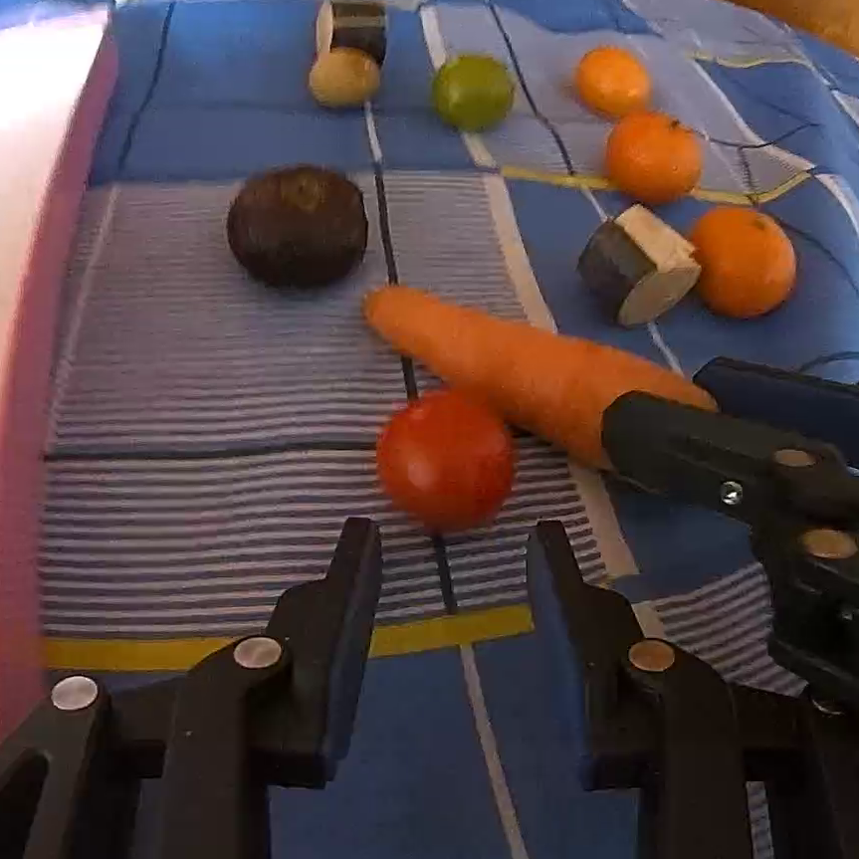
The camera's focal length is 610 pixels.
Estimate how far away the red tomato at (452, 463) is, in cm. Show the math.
Actual size ≈ 3.0 cm
Opposite edges: (390, 419), (505, 502)
Size in the image = √((505 − 390)² + (502 − 419)²) = 142 px
Distance from the camera = focal length × actual size / size in the image = 610 × 3.0 / 142 = 12.9 cm
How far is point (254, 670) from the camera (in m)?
0.07
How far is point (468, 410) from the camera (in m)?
0.13
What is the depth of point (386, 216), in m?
0.19
